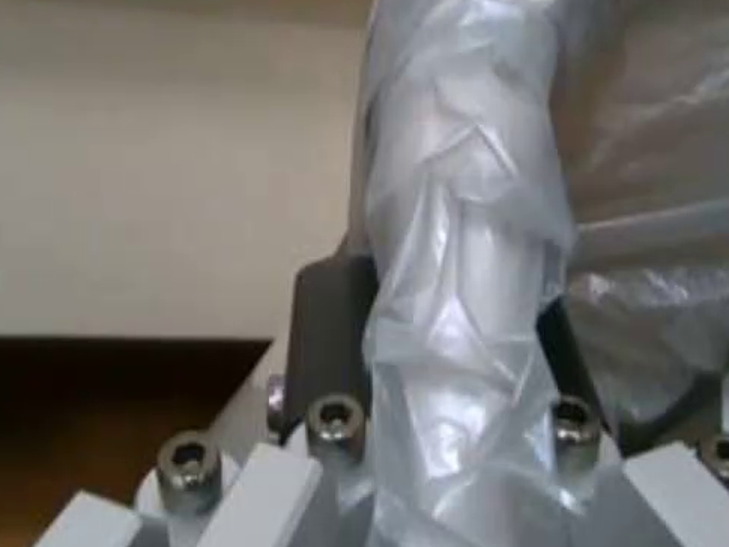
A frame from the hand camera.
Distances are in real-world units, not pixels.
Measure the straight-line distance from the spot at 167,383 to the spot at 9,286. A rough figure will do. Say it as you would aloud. thirty-three centimetres
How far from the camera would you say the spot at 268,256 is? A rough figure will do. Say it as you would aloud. thirty-five centimetres
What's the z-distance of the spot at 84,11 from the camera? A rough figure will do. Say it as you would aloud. twenty-eight centimetres
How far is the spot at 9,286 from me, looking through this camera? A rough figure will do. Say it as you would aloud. thirty-three centimetres
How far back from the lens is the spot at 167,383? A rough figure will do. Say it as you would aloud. sixty-five centimetres
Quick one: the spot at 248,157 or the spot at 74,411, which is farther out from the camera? the spot at 74,411
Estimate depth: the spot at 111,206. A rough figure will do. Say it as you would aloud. thirty-two centimetres
